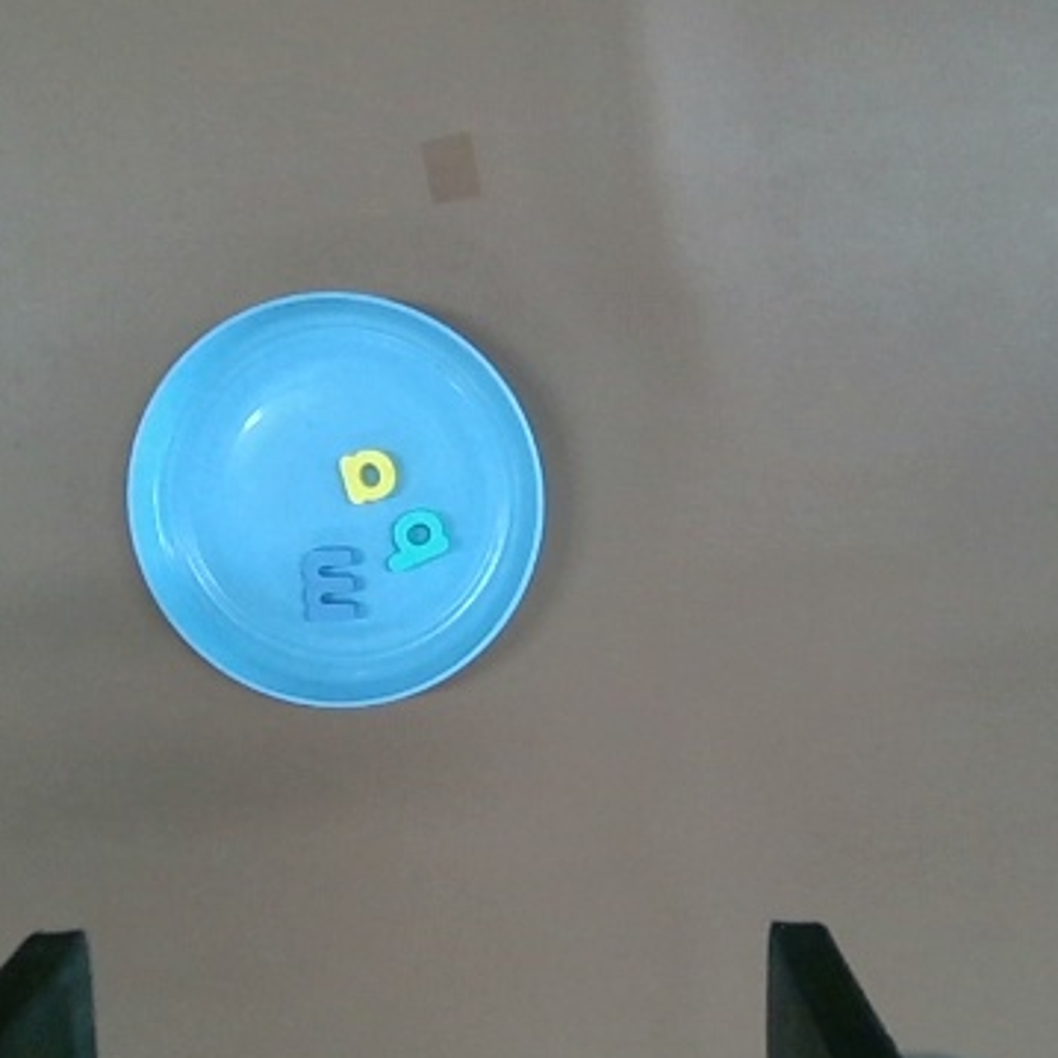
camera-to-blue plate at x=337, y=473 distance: 55.8 cm.
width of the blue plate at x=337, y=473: 19.6 cm.
